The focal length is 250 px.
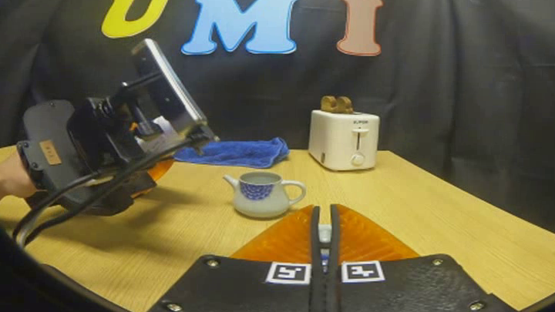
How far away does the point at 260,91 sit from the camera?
0.703 meters

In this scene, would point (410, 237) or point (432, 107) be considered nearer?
point (410, 237)

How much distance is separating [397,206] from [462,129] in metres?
0.415

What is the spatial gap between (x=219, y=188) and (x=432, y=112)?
0.636 metres

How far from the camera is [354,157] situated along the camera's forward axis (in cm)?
52.2

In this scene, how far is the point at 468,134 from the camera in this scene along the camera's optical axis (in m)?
0.527

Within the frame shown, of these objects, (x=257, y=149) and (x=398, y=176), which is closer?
(x=398, y=176)

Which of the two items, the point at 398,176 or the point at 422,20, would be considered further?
the point at 422,20

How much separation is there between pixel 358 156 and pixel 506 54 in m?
0.541

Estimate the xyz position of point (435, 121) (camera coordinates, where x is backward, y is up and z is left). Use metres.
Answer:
(-0.616, 0.103, -0.472)

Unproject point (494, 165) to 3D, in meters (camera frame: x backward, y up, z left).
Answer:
(-0.453, -0.058, -0.554)

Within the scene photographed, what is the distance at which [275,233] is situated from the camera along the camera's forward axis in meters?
0.112

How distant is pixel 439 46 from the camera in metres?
0.577

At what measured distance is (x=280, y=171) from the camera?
0.549 m

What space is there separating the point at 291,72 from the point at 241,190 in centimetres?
49.1

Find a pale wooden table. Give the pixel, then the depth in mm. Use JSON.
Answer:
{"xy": [431, 219], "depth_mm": 290}

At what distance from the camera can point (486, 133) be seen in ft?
1.558

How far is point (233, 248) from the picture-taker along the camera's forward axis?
0.834 feet
